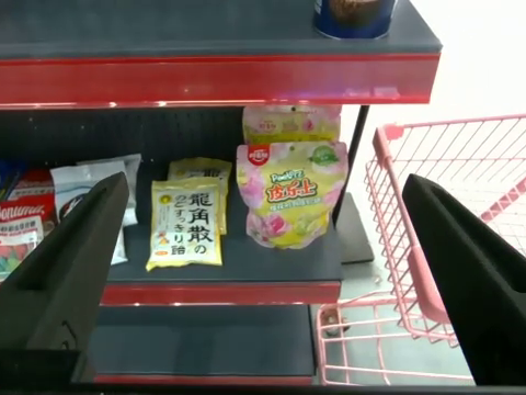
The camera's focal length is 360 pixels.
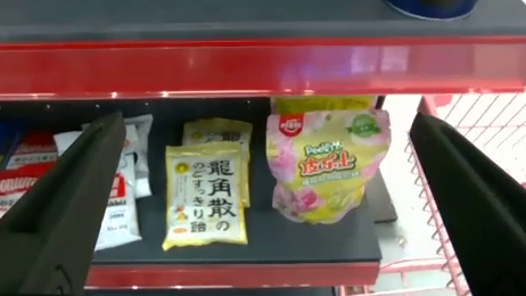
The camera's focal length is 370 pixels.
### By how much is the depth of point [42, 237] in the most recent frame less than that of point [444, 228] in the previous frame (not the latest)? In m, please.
0.029

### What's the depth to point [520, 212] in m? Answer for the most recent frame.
0.089

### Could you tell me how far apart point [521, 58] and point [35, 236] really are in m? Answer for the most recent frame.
0.310

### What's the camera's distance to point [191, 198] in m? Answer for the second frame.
0.615

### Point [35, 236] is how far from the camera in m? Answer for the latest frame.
0.072

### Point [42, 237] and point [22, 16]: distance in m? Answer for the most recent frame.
0.253

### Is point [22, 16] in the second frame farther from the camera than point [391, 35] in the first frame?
No.

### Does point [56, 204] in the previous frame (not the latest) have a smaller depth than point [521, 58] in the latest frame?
No.

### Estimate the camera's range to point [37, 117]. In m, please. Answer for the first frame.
0.674

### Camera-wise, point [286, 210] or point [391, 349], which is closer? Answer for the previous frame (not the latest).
point [286, 210]

